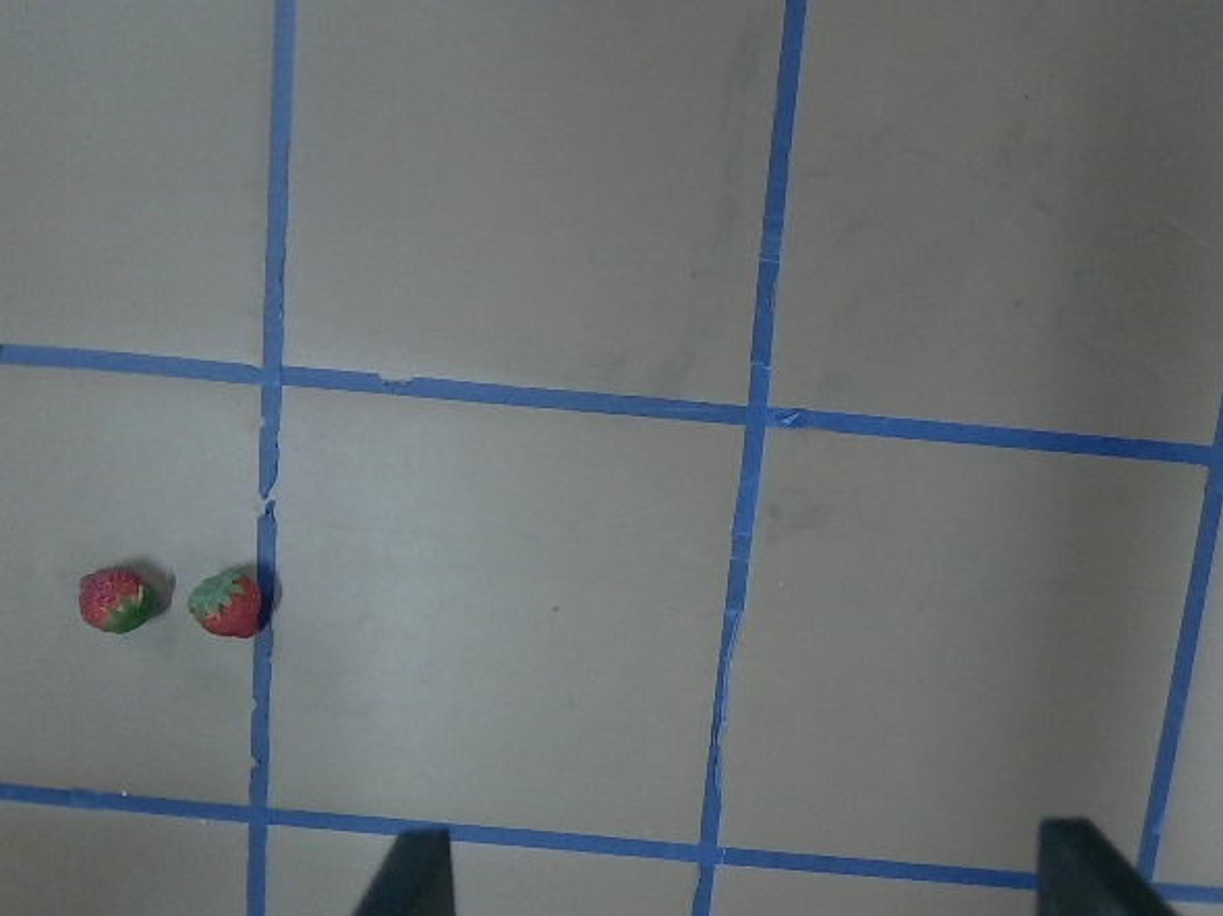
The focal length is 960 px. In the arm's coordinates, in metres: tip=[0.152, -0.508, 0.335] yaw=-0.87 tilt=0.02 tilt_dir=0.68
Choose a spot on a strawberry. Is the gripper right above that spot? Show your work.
Strawberry: at (222, 602)
Where the gripper would land: (697, 555)
Gap right in the image ≈ -0.234 m
Gap up in the image ≈ -0.014 m
Image right, in the arm's axes = (cos(yaw), sin(yaw)) = (cos(-0.87), sin(-0.87)) = (0.645, -0.764)
Image up, in the arm's axes = (-sin(yaw), cos(yaw)) = (0.764, 0.645)
Move = gap right × image right + gap up × image up = -0.234 × (0.645, -0.764) + (-0.014) × (0.764, 0.645) = (-0.162, 0.170) m
New position = tip + move = (0.152, -0.508) + (-0.162, 0.170) = (-0.010, -0.338) m
Distance to move = √((-0.162)² + 0.170²) = 0.235 m
Lined up (within 0.02 m)? 0.235 ≥ 0.02, so no
